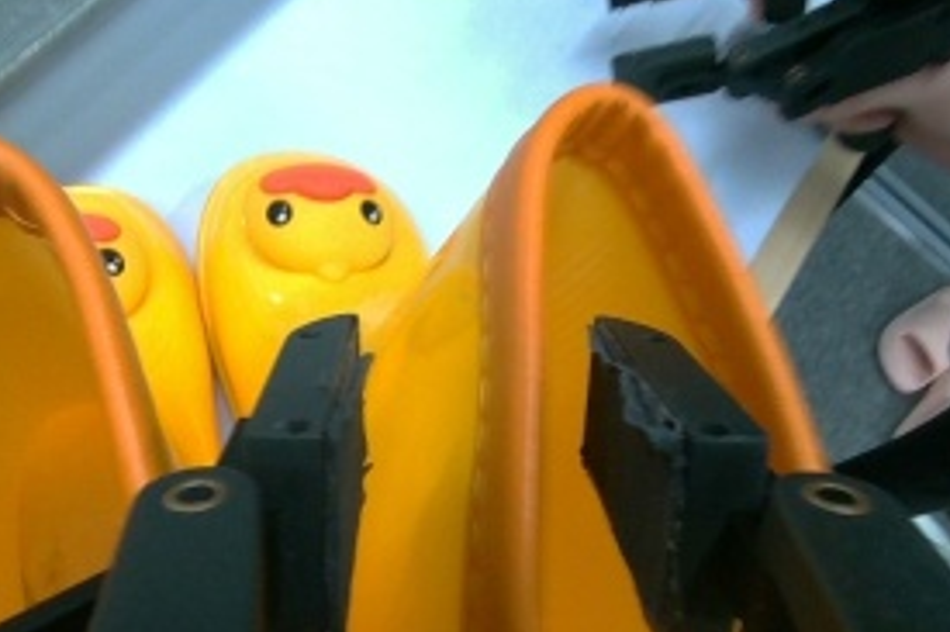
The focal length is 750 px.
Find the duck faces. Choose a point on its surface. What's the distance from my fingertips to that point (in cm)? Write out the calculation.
Where the fingertips would meet: at (461, 358), depth: about 10.8 cm
Duck faces: at (319, 219), depth: about 23.2 cm
Ahead = object depth - fingertip depth = 23.2 - 10.8 = 12.4 cm
Right of the fingertips: about -3.8 cm
Down from the fingertips: about -4.8 cm
Total distance = sqrt(ahead^2 + right^2 + down^2) = sqrt(12.4^2 + (-3.8)^2 + (-4.8)^2) = 13.8 cm
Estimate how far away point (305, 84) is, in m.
0.30
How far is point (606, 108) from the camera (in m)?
0.13
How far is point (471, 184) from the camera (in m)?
0.31
